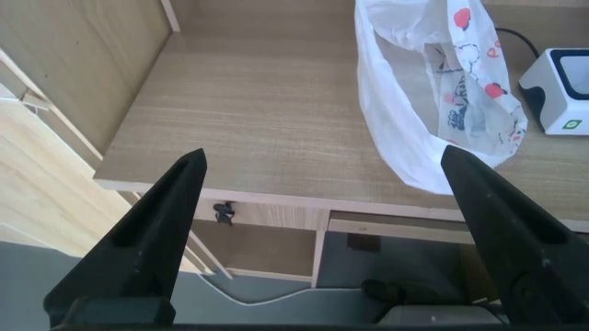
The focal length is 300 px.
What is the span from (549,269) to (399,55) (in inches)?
20.37

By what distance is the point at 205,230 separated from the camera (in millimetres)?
728

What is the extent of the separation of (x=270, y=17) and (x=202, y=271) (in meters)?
0.76

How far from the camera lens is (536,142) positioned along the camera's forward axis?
428 millimetres

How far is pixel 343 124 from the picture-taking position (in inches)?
17.54

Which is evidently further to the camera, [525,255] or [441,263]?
[441,263]

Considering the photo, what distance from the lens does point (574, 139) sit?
0.43 meters

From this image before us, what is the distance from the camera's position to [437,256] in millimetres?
1066

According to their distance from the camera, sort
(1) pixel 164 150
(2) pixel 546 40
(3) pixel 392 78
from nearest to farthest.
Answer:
1. (3) pixel 392 78
2. (1) pixel 164 150
3. (2) pixel 546 40

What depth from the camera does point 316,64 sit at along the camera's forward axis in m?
0.52

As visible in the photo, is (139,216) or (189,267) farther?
(189,267)

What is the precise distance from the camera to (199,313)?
0.99 m

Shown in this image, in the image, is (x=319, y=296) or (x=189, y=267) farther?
(x=319, y=296)

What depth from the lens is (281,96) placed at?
1.568ft

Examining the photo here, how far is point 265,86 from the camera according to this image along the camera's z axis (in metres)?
0.49

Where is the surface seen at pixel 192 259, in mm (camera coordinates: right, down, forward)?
(-280, 244, 862)

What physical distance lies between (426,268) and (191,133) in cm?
93.8

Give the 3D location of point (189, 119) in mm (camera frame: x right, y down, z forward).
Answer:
(-153, -80, 453)

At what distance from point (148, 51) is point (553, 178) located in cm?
63.4

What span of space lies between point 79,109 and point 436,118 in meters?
0.49

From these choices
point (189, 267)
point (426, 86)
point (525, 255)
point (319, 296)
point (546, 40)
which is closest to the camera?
point (525, 255)

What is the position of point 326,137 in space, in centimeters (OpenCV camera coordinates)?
(4.7, -5.0, 43.3)

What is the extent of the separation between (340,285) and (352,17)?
0.81m
